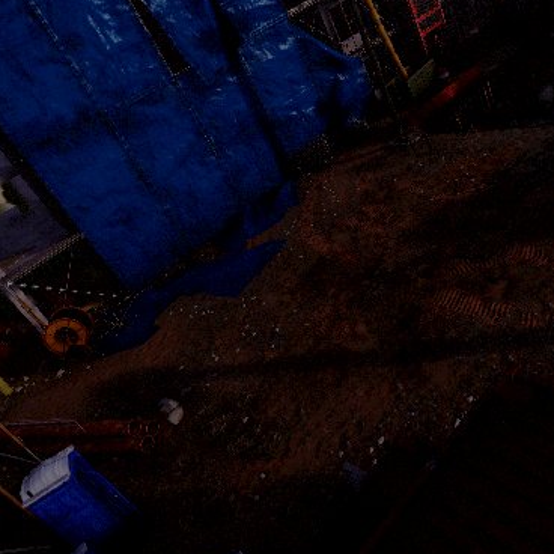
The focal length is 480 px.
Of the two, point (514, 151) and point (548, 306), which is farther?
point (514, 151)

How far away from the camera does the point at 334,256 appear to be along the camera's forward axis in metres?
18.9

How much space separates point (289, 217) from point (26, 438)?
46.6ft

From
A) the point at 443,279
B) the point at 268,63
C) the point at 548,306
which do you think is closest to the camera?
the point at 548,306

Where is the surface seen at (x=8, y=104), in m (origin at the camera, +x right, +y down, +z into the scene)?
(-11.35, -7.36, 21.04)

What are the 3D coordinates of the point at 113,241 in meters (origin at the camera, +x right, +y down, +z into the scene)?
(-7.98, -1.79, 24.36)

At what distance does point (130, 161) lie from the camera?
2402 centimetres

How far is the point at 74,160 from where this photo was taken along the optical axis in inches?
896

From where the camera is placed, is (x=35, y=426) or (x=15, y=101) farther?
(x=15, y=101)

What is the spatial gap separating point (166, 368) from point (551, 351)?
1284 cm

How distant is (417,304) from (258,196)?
51.8 ft

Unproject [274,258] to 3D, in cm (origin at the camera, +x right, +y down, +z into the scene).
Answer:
(-5, -85, 2122)

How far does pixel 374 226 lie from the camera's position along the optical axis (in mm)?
19276

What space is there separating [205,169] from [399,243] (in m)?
12.8

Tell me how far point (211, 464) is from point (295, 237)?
11477mm

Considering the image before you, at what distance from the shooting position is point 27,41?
20.9m

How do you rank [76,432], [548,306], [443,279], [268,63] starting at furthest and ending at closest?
[268,63] > [76,432] > [443,279] > [548,306]

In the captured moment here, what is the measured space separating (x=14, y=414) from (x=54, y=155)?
11199mm

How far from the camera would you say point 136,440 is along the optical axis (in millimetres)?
14378

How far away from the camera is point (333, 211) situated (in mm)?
22288

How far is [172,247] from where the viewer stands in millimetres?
25960

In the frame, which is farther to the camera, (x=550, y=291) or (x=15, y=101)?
(x=15, y=101)

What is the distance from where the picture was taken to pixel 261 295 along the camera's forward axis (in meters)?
19.1
